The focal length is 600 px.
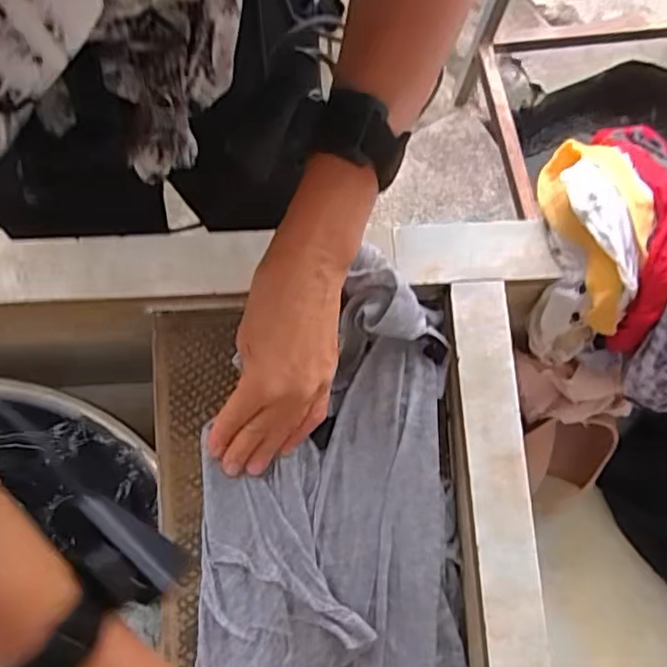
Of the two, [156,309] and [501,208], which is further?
[501,208]

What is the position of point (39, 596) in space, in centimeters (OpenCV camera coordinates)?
(-14.0, 12.7, 27.0)

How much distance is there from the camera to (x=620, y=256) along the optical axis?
40.6 centimetres

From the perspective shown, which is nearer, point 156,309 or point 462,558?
point 462,558

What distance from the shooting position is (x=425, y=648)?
0.374 m

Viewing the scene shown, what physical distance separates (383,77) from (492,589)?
0.996 ft

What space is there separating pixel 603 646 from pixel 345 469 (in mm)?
350

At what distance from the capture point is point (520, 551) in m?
0.364

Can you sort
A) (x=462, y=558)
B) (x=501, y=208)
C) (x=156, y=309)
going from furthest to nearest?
(x=501, y=208) > (x=156, y=309) > (x=462, y=558)

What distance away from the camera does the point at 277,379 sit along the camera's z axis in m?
0.354

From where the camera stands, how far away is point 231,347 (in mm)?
437

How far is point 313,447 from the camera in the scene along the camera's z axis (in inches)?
16.42

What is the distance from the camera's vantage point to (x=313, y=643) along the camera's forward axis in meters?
0.385

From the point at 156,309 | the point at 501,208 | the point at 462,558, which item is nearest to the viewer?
the point at 462,558

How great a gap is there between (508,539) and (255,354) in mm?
197

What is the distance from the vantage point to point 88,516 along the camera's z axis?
11.88 inches

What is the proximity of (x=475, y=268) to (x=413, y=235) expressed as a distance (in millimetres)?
49

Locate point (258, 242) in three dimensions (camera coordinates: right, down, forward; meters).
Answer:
(-0.052, -0.058, 0.427)

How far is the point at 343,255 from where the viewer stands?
368 millimetres

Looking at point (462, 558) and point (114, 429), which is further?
point (114, 429)

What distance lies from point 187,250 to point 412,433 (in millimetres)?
200

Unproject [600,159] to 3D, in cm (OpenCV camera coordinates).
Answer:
(19.1, -11.9, 45.3)

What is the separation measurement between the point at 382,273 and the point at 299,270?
68 millimetres
